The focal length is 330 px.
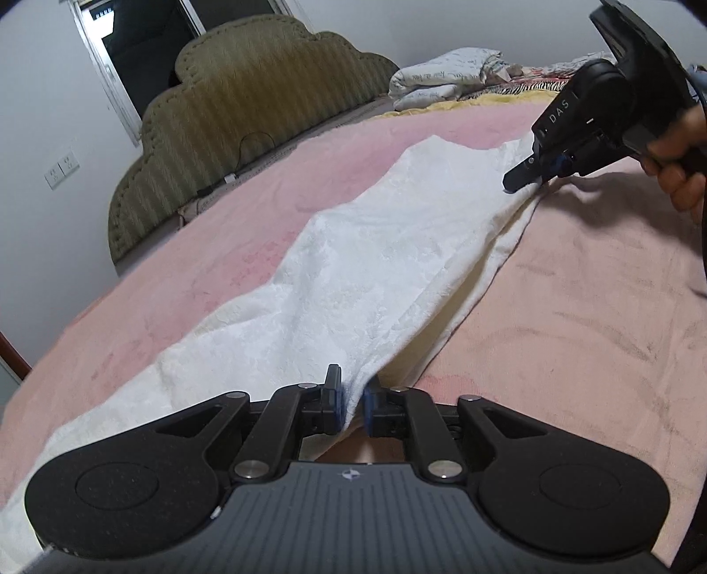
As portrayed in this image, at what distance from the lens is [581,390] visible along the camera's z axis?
11.8 cm

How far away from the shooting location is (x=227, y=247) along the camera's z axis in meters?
0.458

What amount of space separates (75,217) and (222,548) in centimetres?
172.0

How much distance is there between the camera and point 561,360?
133mm

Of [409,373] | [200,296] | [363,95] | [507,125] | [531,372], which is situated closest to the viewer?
[531,372]

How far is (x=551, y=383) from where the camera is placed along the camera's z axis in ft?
0.419

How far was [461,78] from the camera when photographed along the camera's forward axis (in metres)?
0.826

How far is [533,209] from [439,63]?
98.8cm

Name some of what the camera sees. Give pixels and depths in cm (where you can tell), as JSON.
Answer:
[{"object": "pants", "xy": [376, 274]}, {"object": "bed", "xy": [575, 353], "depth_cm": 13.2}, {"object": "headboard", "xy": [248, 115], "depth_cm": 147.2}]

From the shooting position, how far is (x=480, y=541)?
42 mm

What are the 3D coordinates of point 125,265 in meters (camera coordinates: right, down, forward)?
(-1.078, -0.165, 1.323)

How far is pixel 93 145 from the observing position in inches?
42.98

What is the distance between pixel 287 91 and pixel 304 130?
0.257m

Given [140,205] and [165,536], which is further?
[140,205]

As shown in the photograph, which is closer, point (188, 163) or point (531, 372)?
point (531, 372)

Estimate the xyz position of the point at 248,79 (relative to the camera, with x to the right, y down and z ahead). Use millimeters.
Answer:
(-540, -1157, 1410)

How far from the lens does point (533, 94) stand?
567mm

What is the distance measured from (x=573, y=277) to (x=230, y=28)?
199.2 cm
